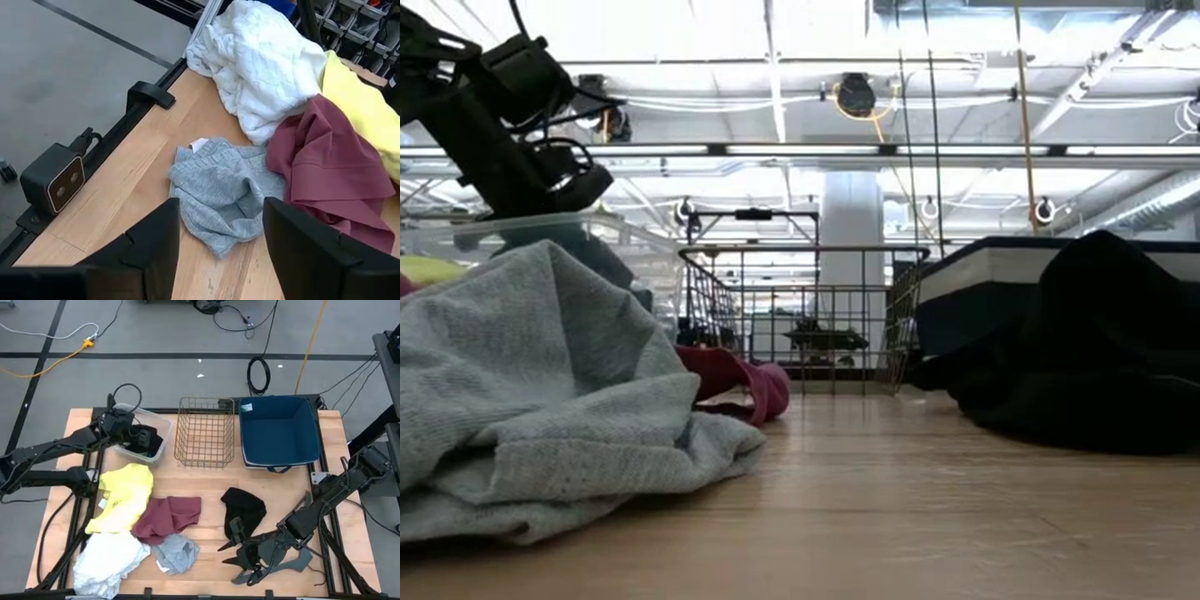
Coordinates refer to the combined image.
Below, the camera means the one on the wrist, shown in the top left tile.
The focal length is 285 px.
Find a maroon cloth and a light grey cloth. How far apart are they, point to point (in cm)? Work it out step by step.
Maroon cloth: pixel (332, 172), depth ≈ 34.4 cm
Light grey cloth: pixel (223, 190), depth ≈ 28.8 cm
Gap across the image ≈ 14.0 cm
Depth gap = 34.4 − 28.8 = 5.6 cm
Total distance = √(gap across the image² + depth gap²) = √(14.0² + 5.6²) = 15.1 cm
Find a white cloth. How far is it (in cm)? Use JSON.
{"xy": [257, 57], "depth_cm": 38.3}
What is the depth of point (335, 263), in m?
0.060
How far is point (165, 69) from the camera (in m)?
1.842
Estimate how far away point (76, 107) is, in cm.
144.5
